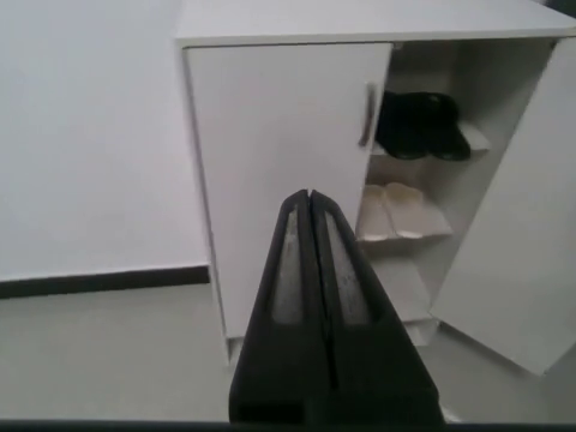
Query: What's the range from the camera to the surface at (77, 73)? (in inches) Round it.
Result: 25 inches
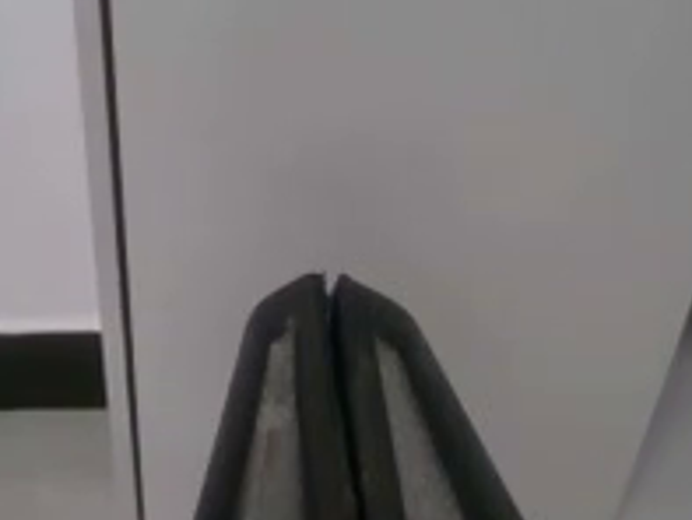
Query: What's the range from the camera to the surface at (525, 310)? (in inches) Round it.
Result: 18 inches
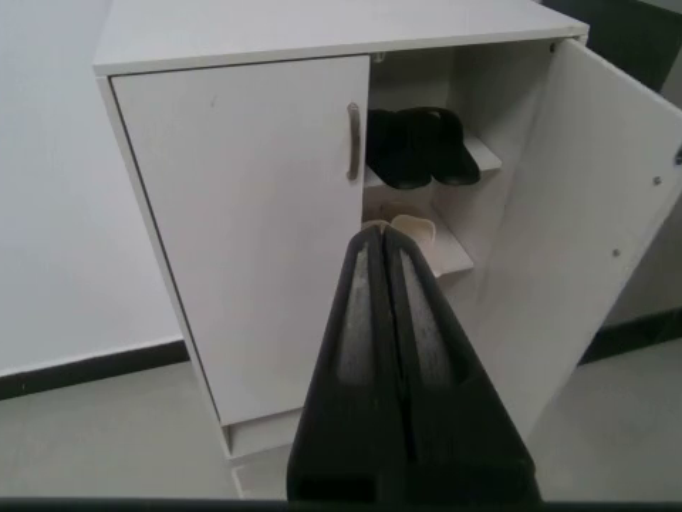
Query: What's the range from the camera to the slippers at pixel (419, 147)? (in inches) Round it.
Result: 25 inches
